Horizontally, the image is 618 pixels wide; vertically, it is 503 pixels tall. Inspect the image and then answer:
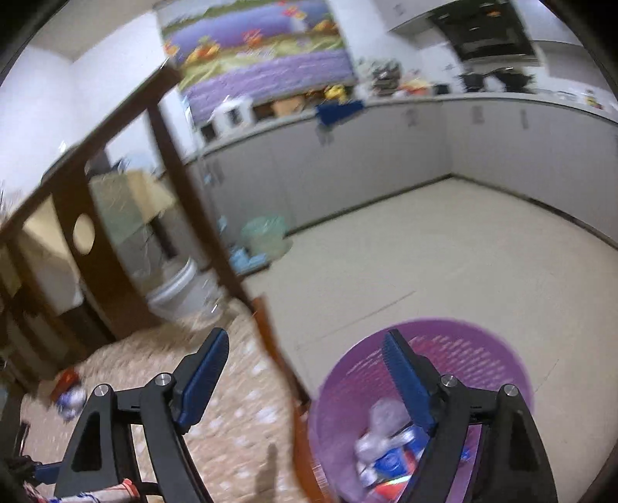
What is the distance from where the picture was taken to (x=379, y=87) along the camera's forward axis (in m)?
1.662

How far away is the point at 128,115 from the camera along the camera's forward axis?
6.89 inches

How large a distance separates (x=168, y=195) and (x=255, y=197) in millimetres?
586

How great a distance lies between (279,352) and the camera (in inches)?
10.60

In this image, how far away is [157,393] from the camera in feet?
0.198

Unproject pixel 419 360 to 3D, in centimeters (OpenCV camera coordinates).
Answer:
(4.7, 3.8, 8.3)

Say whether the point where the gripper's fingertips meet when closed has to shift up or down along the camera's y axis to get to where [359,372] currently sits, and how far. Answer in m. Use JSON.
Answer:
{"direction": "down", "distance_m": 0.086}

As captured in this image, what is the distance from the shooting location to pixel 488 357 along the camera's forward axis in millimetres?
198

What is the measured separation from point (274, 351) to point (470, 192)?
1.928 metres

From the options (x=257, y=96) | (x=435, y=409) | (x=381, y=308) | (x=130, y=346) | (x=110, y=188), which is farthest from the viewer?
(x=257, y=96)

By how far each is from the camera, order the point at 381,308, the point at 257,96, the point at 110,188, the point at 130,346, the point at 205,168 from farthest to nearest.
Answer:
the point at 257,96, the point at 205,168, the point at 381,308, the point at 110,188, the point at 130,346

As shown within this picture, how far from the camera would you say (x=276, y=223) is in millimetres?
1362

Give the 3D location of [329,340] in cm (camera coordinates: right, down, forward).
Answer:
(8.8, 25.5, 80.1)

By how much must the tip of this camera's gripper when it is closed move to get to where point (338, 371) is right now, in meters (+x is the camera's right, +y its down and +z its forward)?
(0.034, 0.072, 0.100)

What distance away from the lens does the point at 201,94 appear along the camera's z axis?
138.8cm

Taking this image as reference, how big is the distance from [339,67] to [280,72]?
569mm

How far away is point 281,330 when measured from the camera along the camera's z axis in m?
0.905

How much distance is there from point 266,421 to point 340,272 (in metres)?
0.967

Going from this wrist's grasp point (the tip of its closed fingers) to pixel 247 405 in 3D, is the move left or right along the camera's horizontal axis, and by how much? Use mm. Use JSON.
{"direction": "left", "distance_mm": 57}

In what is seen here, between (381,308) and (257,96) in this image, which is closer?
(381,308)

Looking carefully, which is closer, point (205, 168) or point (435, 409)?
point (435, 409)

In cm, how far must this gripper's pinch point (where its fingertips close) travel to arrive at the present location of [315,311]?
82.9

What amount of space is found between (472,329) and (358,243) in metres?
1.101

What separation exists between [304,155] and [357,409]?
1.455 metres

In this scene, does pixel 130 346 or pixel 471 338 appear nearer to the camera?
pixel 471 338

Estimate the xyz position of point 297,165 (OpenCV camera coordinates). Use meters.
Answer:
(-0.041, -0.645, 1.428)

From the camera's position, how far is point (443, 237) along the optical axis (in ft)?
3.597
